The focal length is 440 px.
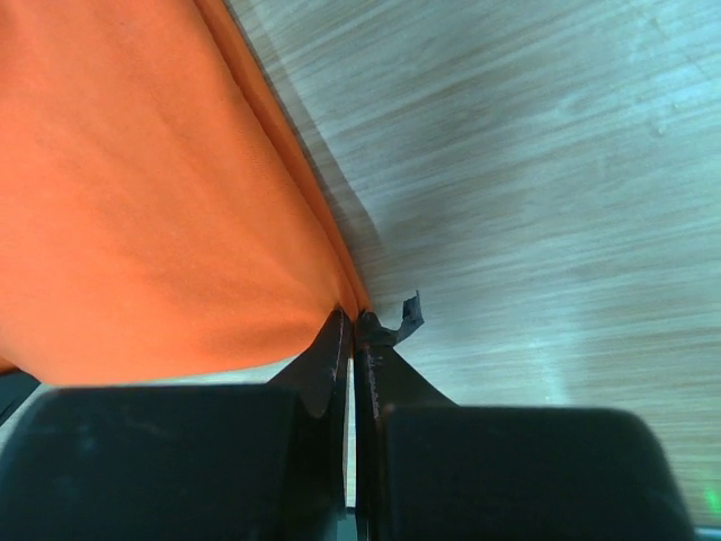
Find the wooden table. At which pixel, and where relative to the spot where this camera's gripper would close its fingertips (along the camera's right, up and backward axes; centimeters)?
(541, 169), offset (4.8, 4.3, 3.9)

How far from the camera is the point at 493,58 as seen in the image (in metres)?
0.099

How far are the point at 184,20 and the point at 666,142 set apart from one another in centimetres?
11.8

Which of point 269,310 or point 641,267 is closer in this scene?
point 641,267

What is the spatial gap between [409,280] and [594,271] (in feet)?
0.174

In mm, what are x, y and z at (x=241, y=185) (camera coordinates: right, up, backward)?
(-35, 24, -127)

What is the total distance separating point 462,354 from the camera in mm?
153

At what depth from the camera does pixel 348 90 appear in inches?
4.44

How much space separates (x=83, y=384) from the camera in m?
0.229

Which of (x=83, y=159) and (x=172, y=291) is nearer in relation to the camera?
(x=83, y=159)

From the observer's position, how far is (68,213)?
154 mm

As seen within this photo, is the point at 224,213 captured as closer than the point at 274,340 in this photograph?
Yes

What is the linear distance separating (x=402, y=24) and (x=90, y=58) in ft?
0.277

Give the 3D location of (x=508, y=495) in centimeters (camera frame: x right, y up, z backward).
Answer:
(1.0, -1.5, -3.0)

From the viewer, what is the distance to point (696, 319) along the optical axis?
0.396ft

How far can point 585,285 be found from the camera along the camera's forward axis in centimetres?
12.5

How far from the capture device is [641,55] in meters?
0.091

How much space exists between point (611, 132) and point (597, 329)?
0.197 feet

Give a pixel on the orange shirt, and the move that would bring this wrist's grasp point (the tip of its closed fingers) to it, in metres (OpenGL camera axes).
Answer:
(147, 214), offset (-0.068, 0.036, 0.005)
